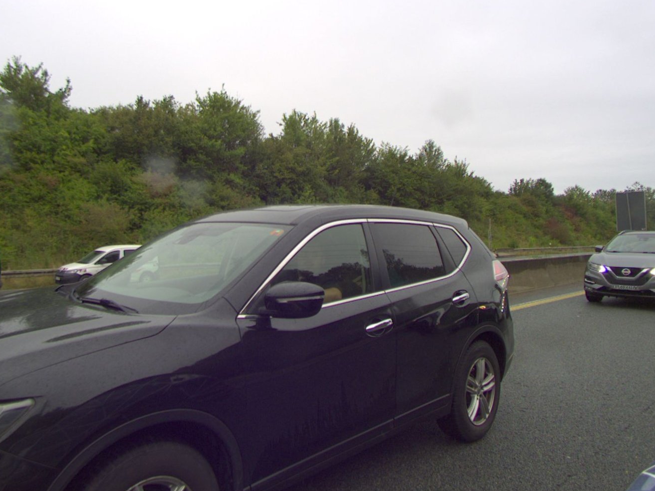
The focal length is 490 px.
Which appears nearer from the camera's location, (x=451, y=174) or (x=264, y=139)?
(x=264, y=139)

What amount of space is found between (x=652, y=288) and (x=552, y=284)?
14.1 feet

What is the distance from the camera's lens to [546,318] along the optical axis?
30.2ft

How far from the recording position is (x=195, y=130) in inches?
1448

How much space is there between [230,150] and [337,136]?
1470cm

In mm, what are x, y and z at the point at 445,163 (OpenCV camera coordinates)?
(13794, -9451, 61069)

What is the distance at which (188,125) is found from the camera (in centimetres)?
3654

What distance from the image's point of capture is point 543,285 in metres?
14.5

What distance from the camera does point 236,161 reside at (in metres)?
40.2

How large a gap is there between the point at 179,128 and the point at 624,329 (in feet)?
109

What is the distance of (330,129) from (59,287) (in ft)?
182

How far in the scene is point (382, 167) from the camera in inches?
2226

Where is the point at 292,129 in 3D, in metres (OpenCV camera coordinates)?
(-3.55, -11.07, 48.44)

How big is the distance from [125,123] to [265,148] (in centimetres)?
1250

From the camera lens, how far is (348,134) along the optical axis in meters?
59.2

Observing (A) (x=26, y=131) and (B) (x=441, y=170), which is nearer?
(A) (x=26, y=131)

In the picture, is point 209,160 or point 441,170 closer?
point 209,160

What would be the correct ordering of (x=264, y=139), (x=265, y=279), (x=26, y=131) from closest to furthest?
(x=265, y=279)
(x=26, y=131)
(x=264, y=139)

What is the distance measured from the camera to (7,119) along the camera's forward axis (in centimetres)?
2950

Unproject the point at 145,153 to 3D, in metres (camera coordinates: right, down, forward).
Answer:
(-12.93, -6.28, 33.60)

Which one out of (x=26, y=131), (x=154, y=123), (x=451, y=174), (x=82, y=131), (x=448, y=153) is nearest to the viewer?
(x=26, y=131)

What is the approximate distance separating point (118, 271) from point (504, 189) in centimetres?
8498

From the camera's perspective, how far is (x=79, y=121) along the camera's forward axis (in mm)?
31877
